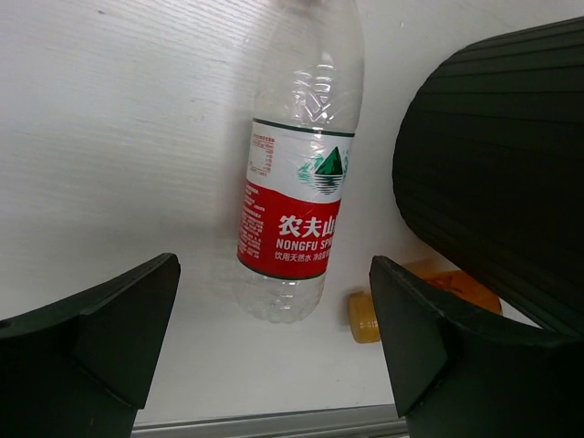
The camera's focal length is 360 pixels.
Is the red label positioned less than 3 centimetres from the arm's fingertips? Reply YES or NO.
NO

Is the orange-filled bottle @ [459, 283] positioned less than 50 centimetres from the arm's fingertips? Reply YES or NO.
YES

